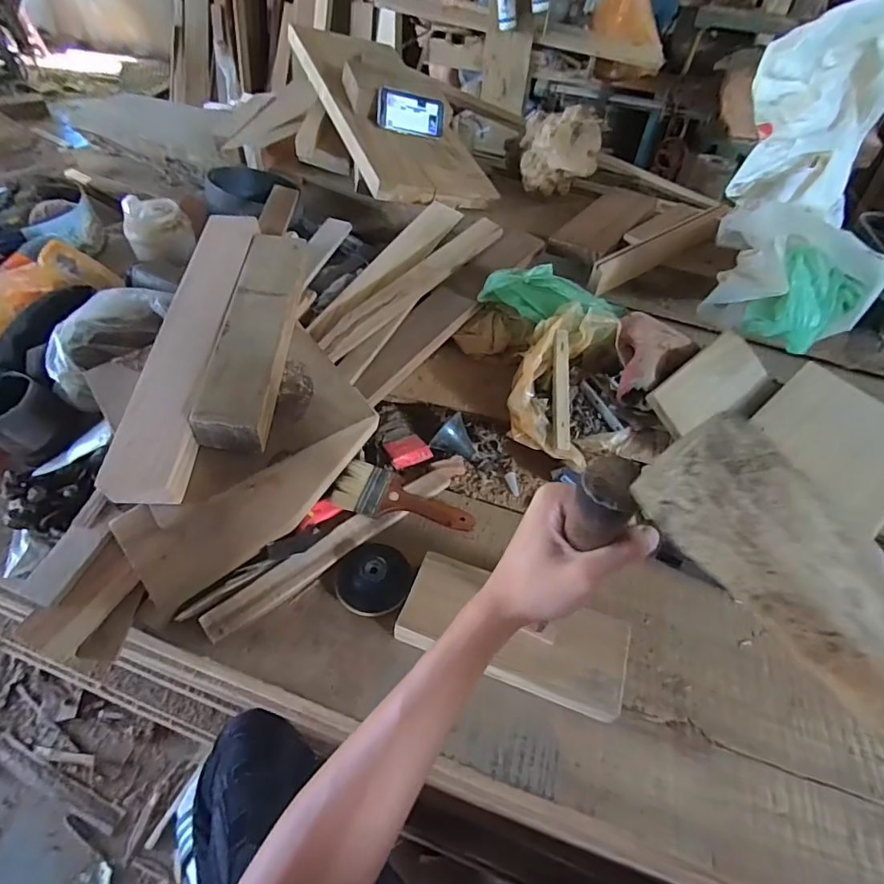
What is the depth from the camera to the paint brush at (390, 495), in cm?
64.1
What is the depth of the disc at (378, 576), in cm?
56.8
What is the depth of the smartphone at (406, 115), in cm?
102.9
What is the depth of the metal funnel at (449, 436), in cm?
71.2
